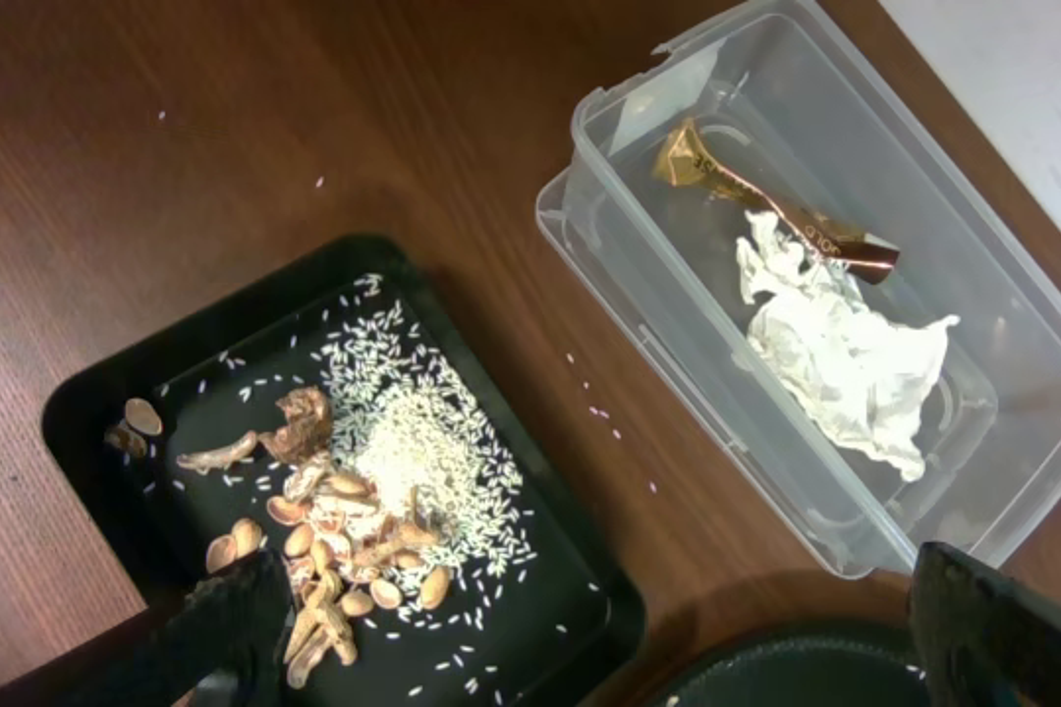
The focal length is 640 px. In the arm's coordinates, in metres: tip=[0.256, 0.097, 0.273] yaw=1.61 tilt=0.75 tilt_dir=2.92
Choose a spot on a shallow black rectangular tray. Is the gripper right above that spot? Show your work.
Shallow black rectangular tray: at (562, 627)
Where the gripper would land: (483, 541)
Error right in the image ≈ 0.047 m
Error up in the image ≈ -0.047 m
Image right, in the arm's axes = (cos(yaw), sin(yaw)) = (cos(1.61), sin(1.61)) = (-0.039, 0.999)
Image up, in the arm's axes = (-sin(yaw), cos(yaw)) = (-0.999, -0.039)
Move = error right × image right + error up × image up = 0.047 × (-0.039, 0.999) + (-0.047) × (-0.999, -0.039) = (0.045, 0.049) m
New position = tip + move = (0.256, 0.097) + (0.045, 0.049) = (0.301, 0.146) m
Distance to move = √(0.045² + 0.049²) = 0.067 m
Lined up (within 0.02 m)? 0.067 ≥ 0.02, so no
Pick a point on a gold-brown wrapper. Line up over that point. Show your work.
Gold-brown wrapper: at (686, 167)
Where the gripper would land: (483, 541)
Error right in the image ≈ 0.118 m
Error up in the image ≈ 0.241 m
Image right, in the arm's axes = (cos(yaw), sin(yaw)) = (cos(1.61), sin(1.61)) = (-0.039, 0.999)
Image up, in the arm's axes = (-sin(yaw), cos(yaw)) = (-0.999, -0.039)
Move = error right × image right + error up × image up = 0.118 × (-0.039, 0.999) + 0.241 × (-0.999, -0.039) = (-0.245, 0.108) m
New position = tip + move = (0.256, 0.097) + (-0.245, 0.108) = (0.011, 0.205) m
Distance to move = √((-0.245)² + 0.108²) = 0.268 m
Lined up already (within 0.02 m)? 0.268 ≥ 0.02, so no
